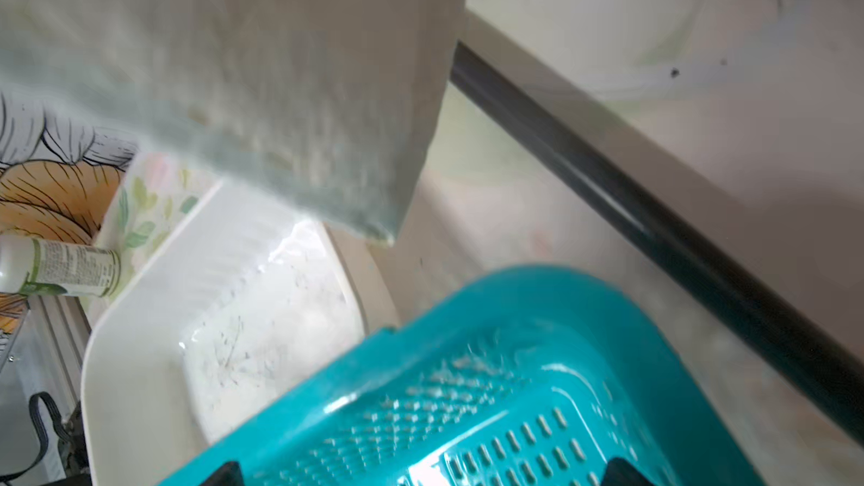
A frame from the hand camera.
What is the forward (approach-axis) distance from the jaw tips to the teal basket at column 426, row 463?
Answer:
Approx. 0.082 meters
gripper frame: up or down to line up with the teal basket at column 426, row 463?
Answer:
Down
